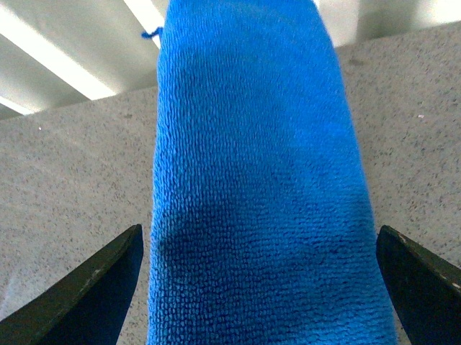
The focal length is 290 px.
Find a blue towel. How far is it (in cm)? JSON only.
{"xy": [252, 165], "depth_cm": 12.0}
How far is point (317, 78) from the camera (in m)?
0.156
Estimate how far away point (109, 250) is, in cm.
8.4
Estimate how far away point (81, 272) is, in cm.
7.4
